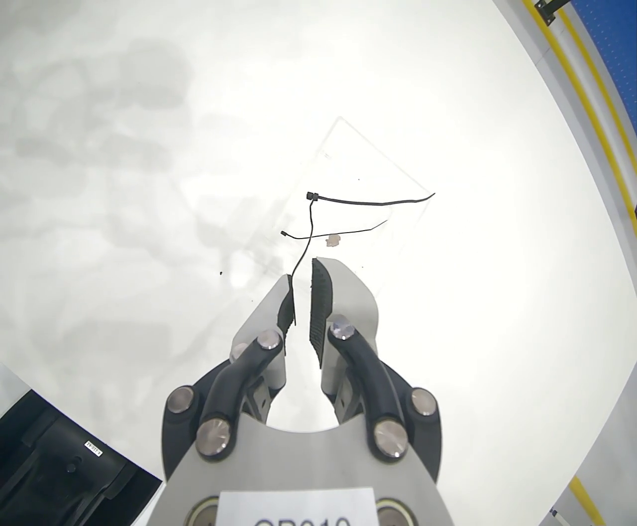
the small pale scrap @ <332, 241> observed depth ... 21.0 centimeters
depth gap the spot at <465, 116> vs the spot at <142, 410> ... 7.2 centimeters
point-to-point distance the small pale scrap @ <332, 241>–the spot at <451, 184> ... 14.8 centimeters
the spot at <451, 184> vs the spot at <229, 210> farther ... the spot at <451, 184>
